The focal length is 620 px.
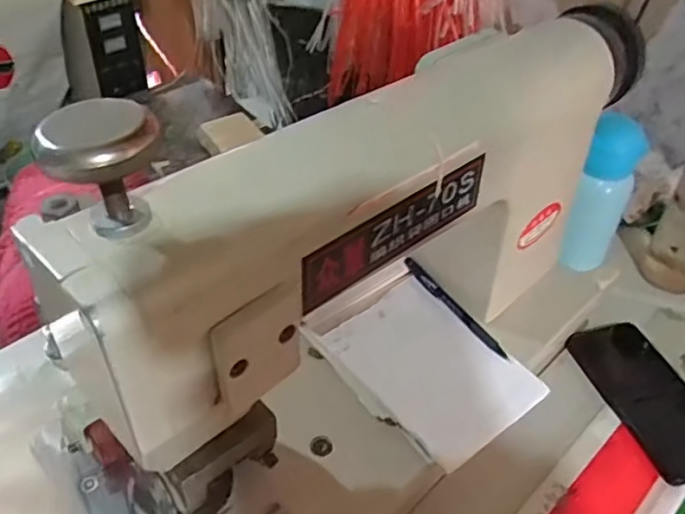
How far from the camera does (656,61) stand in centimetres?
99.8

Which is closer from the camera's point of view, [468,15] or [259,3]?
[468,15]

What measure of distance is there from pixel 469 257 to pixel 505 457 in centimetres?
17.2

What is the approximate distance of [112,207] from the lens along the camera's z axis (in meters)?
0.29

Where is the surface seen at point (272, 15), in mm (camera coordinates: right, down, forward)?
(-158, -548, 1396)

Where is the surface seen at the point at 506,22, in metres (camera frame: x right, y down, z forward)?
(0.279, -0.400, 1.048)

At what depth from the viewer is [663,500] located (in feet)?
1.70

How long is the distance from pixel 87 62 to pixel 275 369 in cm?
145.2

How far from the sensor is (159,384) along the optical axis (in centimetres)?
29.7

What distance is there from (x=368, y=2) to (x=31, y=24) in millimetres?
855

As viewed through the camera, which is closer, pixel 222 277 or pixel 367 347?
pixel 222 277

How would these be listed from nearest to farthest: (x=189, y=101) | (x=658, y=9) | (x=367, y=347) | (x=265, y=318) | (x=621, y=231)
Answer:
(x=265, y=318)
(x=367, y=347)
(x=621, y=231)
(x=658, y=9)
(x=189, y=101)

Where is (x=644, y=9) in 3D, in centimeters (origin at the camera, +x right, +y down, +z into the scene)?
(43.5, -35.5, 88.6)

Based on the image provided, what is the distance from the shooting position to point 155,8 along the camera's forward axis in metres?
1.82

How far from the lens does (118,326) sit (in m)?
0.26

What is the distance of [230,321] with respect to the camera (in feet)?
1.01

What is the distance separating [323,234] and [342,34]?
0.82m

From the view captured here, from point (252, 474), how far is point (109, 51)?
1.41 meters

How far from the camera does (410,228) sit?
0.40 m

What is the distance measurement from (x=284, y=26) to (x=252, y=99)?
305 mm

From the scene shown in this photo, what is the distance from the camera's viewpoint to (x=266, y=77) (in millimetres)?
1531

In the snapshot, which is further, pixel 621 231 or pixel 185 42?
pixel 185 42

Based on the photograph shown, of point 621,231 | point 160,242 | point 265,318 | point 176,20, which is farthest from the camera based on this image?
point 176,20
